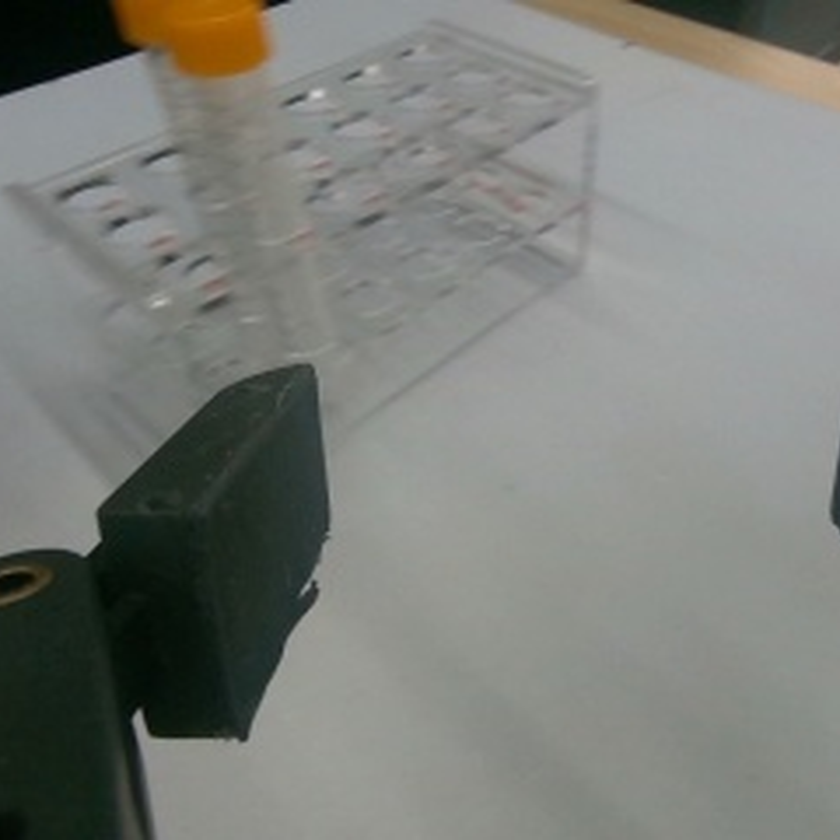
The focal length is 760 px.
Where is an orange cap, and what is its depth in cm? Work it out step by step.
Location: (215, 43)
Endpoints: (166, 38), (264, 38)
Size in pixels = 264 − 166 = 98 px
Real size ≈ 1.9 cm
Distance = focal length × real size / size in pixels = 760 × 1.9 / 98 = 14.7 cm
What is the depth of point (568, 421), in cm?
24.0
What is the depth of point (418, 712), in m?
0.178
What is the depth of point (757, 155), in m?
0.352
